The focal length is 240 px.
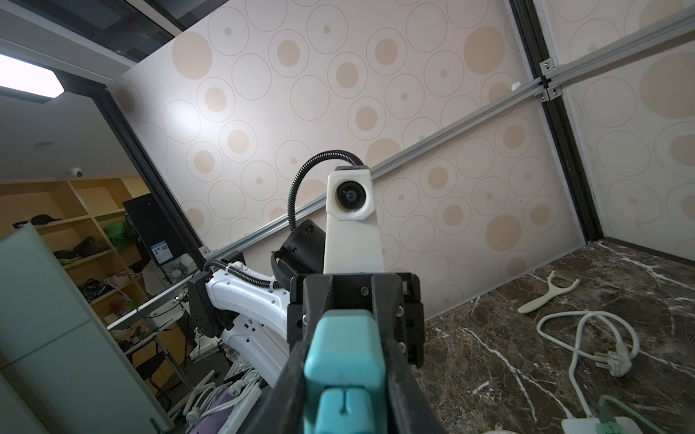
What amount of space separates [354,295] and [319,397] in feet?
0.351

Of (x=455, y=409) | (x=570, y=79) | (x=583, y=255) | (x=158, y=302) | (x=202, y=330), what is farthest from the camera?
(x=158, y=302)

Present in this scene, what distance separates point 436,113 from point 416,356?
614 mm

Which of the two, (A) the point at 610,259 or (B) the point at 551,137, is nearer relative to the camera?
(A) the point at 610,259

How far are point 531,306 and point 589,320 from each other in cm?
9.7

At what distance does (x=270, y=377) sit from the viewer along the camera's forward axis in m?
0.421

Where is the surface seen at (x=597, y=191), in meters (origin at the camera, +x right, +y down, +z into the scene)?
(0.654, -0.057, 0.635)

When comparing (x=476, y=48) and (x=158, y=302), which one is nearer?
(x=476, y=48)

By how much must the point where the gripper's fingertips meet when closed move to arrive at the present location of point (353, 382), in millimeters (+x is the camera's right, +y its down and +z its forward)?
(3, -4, -23)

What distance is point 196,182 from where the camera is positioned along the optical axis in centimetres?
68.0

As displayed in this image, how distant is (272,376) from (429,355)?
0.368m

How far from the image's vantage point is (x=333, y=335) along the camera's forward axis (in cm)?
8.3

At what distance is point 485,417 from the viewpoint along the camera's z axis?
16.42 inches

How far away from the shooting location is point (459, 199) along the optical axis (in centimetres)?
69.0

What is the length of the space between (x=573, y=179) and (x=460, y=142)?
31.3 cm

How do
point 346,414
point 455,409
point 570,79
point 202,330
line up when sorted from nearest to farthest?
point 346,414 → point 202,330 → point 455,409 → point 570,79

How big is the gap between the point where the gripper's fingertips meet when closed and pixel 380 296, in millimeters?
56

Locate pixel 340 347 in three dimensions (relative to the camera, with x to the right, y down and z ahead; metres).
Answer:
(-0.002, 0.040, 0.078)

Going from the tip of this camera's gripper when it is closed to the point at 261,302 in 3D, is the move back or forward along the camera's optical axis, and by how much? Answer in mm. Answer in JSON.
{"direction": "forward", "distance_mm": 241}

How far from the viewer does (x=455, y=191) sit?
68.6 centimetres

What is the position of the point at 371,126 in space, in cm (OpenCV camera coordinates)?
(6.5, -22.0, 65.3)

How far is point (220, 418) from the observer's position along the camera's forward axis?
675 millimetres

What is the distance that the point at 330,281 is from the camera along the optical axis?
0.165 m

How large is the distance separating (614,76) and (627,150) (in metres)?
0.154

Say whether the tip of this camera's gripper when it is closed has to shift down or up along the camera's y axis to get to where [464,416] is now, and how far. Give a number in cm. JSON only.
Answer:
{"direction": "down", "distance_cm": 28.8}

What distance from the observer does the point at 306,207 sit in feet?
2.221

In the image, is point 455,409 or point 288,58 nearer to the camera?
point 455,409
